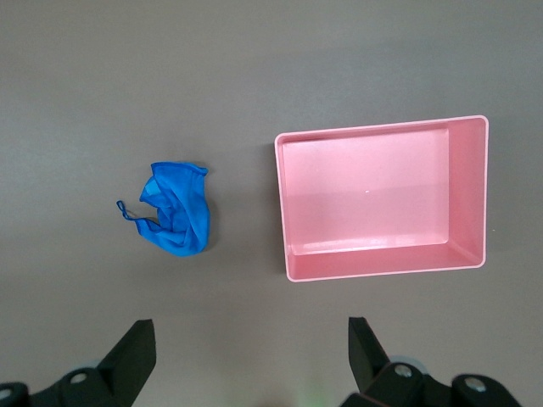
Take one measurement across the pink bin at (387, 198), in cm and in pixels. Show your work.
Physical size ≈ 25.6 cm
Edge pixels: (380, 126), (393, 273)
Apparent size = √((393 - 380)² + (273 - 126)²) = 148 px
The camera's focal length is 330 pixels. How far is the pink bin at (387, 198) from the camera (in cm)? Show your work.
Depth = focal length × physical size / apparent size = 330 × 25.6 / 148 = 57.1 cm
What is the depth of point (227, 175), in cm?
61.5
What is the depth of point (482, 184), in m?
0.510
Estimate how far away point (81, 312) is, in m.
0.677
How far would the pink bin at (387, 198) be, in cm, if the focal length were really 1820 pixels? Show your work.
Depth = focal length × physical size / apparent size = 1820 × 25.6 / 148 = 314.8 cm
